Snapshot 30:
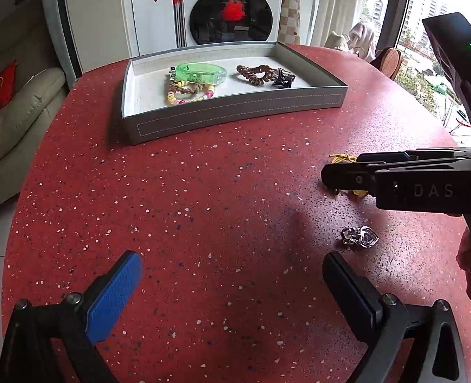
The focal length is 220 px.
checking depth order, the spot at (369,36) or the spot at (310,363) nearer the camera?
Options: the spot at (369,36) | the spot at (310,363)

the spot at (310,363)

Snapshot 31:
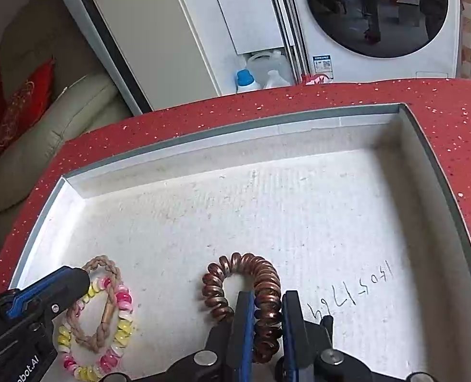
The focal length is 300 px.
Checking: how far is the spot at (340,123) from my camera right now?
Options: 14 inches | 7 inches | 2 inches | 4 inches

7 inches

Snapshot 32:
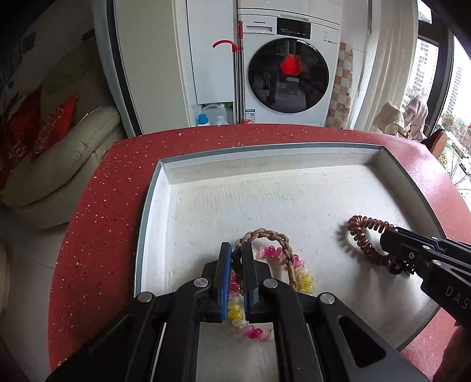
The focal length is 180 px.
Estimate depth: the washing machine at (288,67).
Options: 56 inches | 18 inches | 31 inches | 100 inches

31 inches

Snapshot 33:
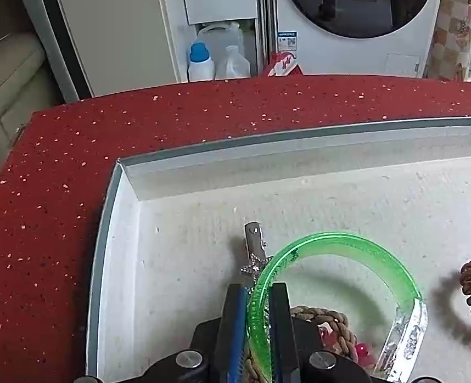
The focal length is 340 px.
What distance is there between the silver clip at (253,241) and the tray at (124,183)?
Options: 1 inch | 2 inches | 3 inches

3 inches

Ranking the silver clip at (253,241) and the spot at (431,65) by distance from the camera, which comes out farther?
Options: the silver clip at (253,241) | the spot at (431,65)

the spot at (431,65)

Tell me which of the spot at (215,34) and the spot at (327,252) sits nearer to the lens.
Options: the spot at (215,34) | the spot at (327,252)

the spot at (327,252)

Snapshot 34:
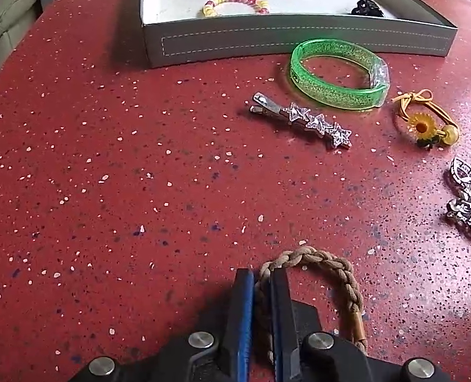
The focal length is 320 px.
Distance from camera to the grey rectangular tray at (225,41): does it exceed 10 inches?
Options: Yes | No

No

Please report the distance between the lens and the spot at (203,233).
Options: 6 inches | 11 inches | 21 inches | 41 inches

6 inches

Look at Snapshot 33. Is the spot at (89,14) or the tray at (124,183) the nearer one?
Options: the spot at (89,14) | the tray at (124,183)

the tray at (124,183)

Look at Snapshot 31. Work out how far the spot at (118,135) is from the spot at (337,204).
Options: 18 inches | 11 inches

11 inches

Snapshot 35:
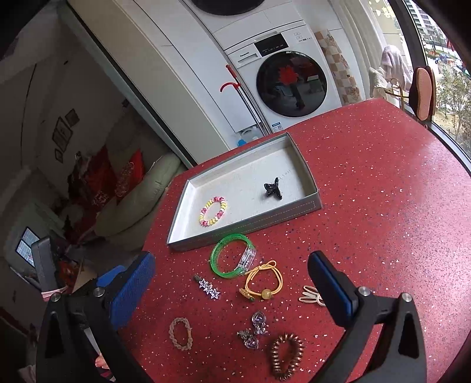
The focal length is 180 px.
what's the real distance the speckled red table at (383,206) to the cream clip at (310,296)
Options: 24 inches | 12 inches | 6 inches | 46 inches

6 inches

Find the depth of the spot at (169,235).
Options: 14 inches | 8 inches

14 inches

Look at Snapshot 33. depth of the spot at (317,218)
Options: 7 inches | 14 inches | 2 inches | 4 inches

7 inches

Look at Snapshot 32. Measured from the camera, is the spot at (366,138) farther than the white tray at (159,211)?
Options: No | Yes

Yes

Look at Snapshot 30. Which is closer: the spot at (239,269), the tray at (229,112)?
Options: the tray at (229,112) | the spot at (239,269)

the spot at (239,269)

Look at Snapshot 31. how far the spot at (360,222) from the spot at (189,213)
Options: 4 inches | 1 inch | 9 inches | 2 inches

4 inches

